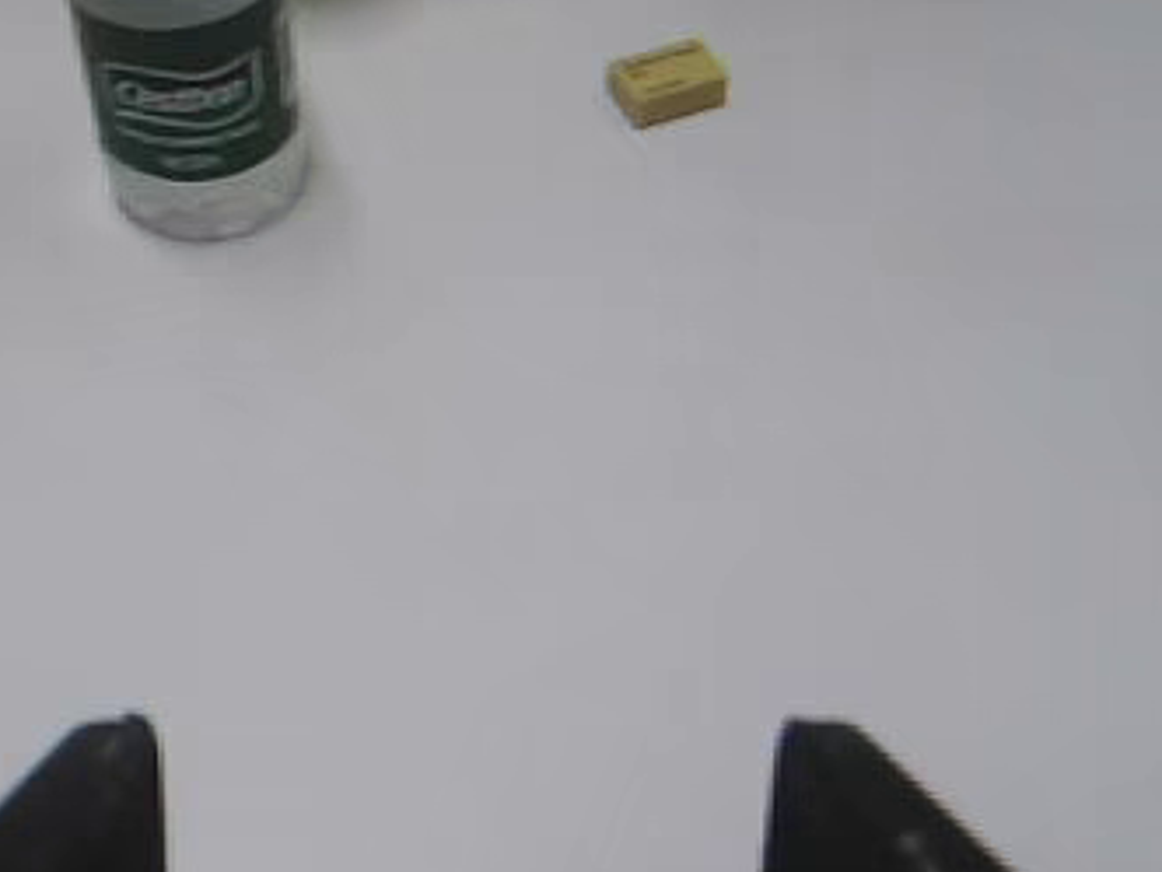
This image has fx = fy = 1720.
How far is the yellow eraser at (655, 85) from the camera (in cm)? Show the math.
True size ~ 3.4 cm
Edges: (615, 97), (723, 66)
Size in pixels = sqrt((723 - 615)**2 + (97 - 66)**2) = 112 px
Depth = focal length * true size / size in pixels = 1720 * 3.4 / 112 = 52.2 cm
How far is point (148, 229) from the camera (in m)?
0.477
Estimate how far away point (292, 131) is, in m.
0.466
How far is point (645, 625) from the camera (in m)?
0.388
